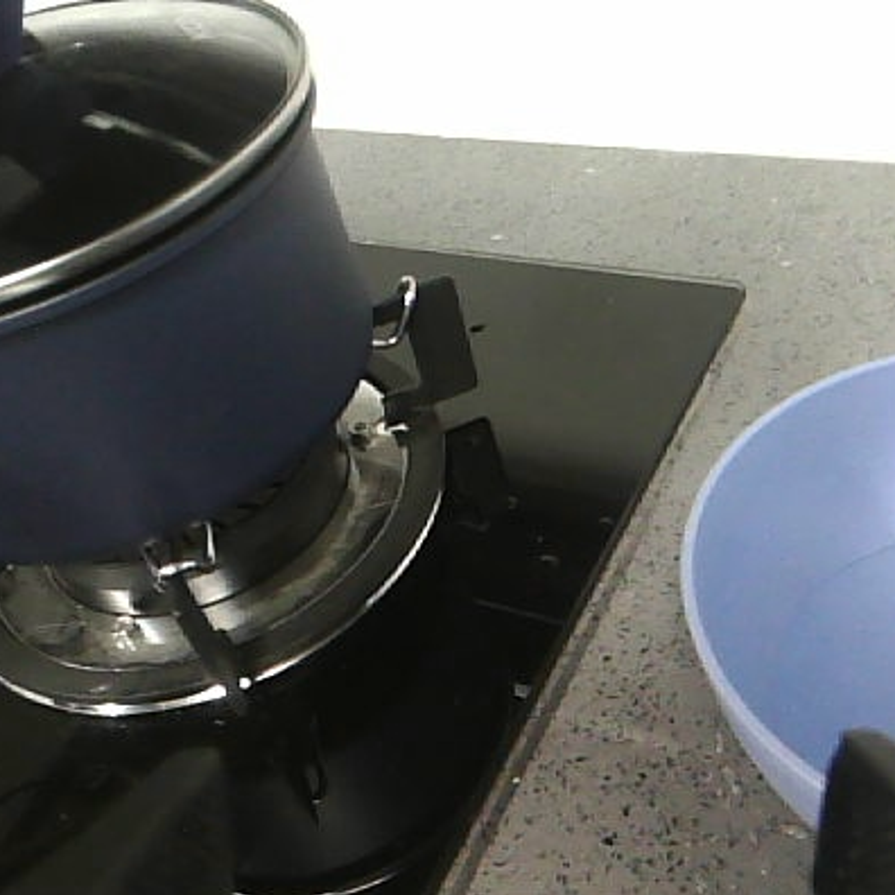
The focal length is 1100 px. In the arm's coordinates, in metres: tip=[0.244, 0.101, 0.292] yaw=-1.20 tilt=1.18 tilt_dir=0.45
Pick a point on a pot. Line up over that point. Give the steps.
Pot: pixel (87, 303)
Where the gripper would land: below the picture
Error right in the picture: about -0.104 m
Error up in the picture: about 0.155 m
Picture right, in the arm's axes = (cos(yaw), sin(yaw)) = (cos(-1.20), sin(-1.20)) = (0.362, -0.932)
Picture up, in the arm's axes = (-sin(yaw), cos(yaw)) = (0.932, 0.362)
Move = error right * picture right + error up * picture up = -0.104 * (0.362, -0.932) + 0.155 * (0.932, 0.362) = (0.107, 0.153) m
Target = tip + move = (0.244, 0.101) + (0.107, 0.153) = (0.351, 0.254) m
Distance to move = sqrt(0.107^2 + 0.153^2) = 0.187 m
Lined up already (within 0.02 m)? 0.187 >= 0.02, so no
